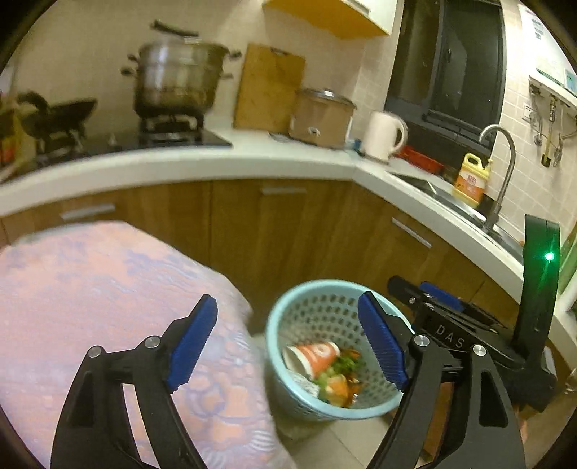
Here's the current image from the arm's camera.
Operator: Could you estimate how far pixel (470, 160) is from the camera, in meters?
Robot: 0.689m
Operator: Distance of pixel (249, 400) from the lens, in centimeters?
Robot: 17.1cm
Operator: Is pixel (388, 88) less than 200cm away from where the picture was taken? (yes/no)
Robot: yes
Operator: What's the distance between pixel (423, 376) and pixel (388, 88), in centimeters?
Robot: 150.5cm
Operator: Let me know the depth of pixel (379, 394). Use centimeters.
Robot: 31.7cm
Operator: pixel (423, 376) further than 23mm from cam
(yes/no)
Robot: yes
